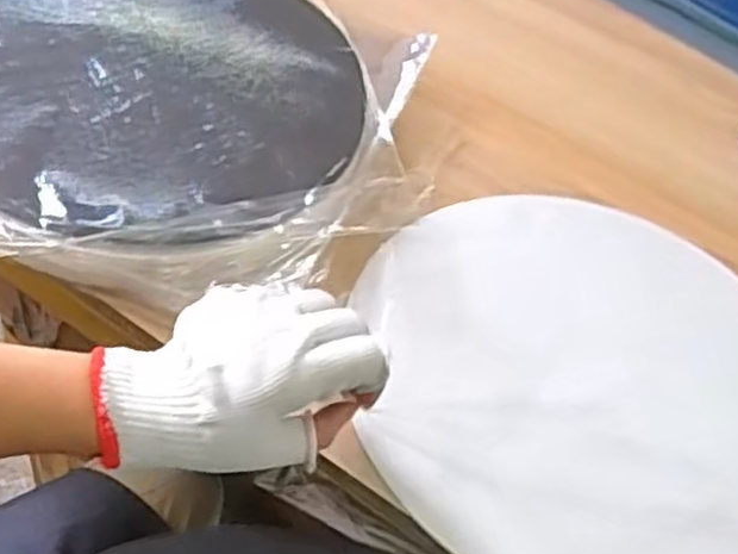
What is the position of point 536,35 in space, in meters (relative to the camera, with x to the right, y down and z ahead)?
(0.124, -0.188, 0.767)

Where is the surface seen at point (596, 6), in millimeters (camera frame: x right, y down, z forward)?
(175, -213, 796)

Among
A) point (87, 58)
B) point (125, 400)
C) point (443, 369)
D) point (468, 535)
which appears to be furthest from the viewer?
point (87, 58)

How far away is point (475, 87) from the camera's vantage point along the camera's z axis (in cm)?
70.9

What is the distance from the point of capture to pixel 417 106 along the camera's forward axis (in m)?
0.66

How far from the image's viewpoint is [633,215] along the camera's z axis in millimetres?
667

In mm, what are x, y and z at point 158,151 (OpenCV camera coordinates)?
(-137, -80, 545)

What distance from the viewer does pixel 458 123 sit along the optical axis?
26.62 inches

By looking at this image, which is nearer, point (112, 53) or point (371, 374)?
point (371, 374)

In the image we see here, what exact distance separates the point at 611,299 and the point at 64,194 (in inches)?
14.10

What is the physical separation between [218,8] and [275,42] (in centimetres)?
5.3

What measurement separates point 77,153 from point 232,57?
0.14 m

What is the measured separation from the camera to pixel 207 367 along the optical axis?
1.296 feet

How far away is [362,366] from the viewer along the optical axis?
40.6 cm

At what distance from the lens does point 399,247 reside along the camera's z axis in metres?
0.57

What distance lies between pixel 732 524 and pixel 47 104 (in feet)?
1.60

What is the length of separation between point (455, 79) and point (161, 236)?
0.30 m

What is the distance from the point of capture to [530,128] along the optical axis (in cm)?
70.6

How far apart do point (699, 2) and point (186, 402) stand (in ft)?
1.94

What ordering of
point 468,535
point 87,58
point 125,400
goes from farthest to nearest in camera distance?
point 87,58
point 468,535
point 125,400

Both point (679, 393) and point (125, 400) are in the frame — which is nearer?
point (125, 400)

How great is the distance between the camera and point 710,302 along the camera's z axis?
2.048 feet

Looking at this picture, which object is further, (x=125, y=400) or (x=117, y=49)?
(x=117, y=49)
